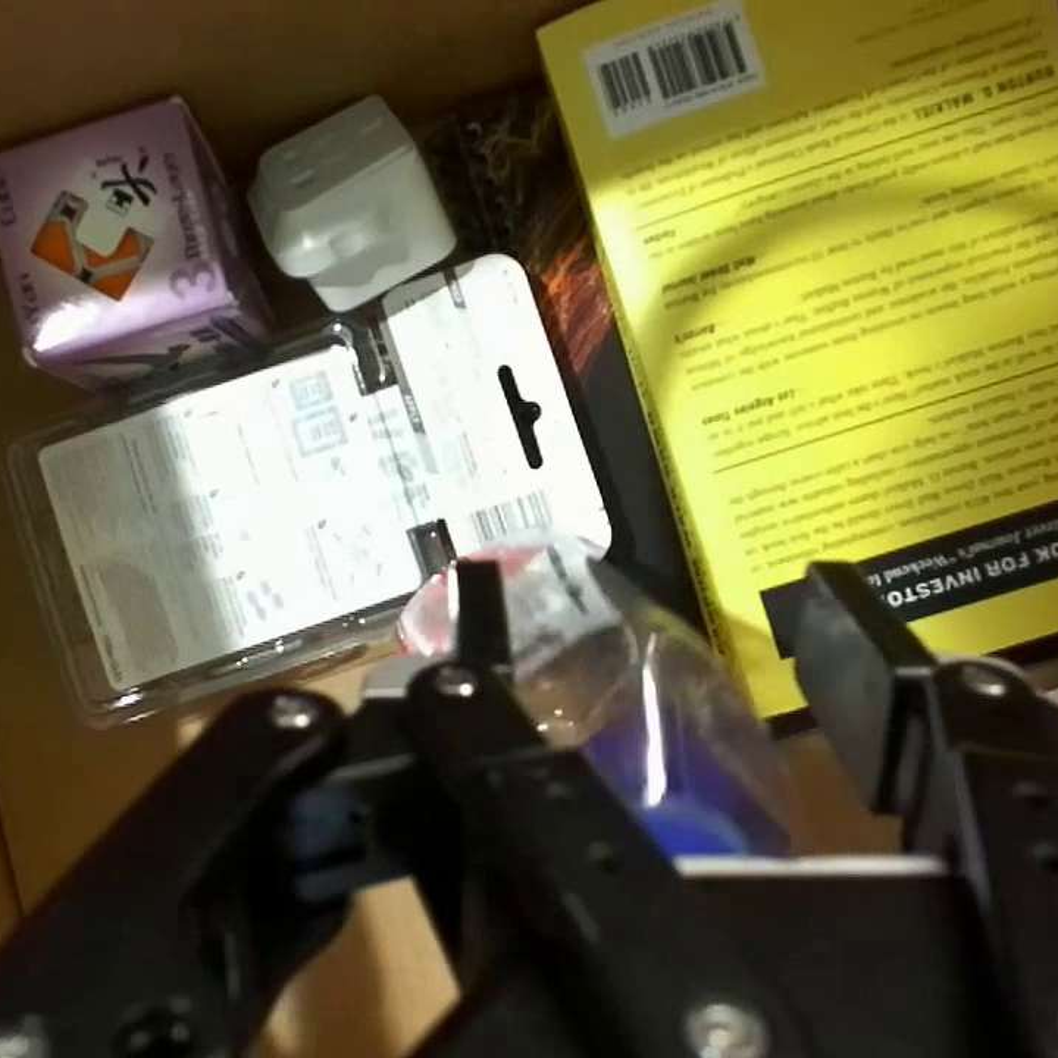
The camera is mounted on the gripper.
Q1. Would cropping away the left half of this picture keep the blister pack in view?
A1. No

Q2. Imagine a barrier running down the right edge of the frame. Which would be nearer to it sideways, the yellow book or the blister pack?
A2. The yellow book

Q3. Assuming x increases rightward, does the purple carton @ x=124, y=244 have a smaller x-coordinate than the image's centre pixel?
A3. Yes

